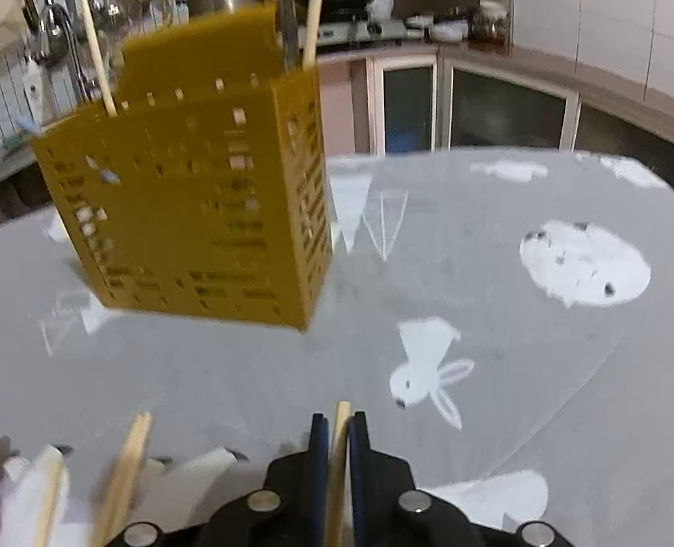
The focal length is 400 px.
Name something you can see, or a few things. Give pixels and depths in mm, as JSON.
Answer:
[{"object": "holder", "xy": [199, 212], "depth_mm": 183}]

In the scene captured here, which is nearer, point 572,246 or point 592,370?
point 592,370

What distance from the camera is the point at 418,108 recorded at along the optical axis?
136.5 centimetres

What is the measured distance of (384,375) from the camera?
187 mm

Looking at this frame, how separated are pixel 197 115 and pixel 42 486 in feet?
0.636

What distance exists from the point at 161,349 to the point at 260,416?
79 millimetres

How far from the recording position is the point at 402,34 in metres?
1.229

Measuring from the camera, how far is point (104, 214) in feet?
0.633

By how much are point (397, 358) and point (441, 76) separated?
1397 mm

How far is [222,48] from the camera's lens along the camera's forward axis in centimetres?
20.0

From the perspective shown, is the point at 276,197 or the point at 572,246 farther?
the point at 572,246

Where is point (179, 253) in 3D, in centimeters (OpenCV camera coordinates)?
(-8.3, -1.2, 20.1)

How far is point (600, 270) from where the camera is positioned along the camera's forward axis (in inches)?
9.35

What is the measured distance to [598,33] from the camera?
115.0 cm

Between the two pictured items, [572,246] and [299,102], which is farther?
[572,246]

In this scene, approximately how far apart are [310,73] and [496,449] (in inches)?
7.73

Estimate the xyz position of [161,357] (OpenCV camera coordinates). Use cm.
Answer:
(-9.8, 4.5, 20.5)

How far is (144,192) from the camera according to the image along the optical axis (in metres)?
0.180
